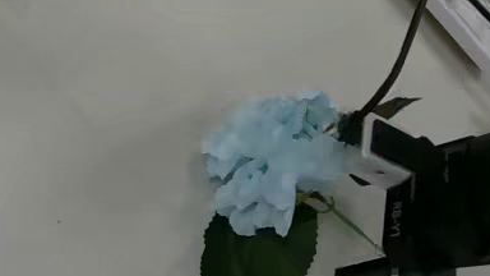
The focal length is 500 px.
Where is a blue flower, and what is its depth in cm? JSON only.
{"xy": [260, 160], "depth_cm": 37.0}
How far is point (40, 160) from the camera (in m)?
0.359
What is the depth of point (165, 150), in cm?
41.1
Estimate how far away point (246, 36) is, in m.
0.510
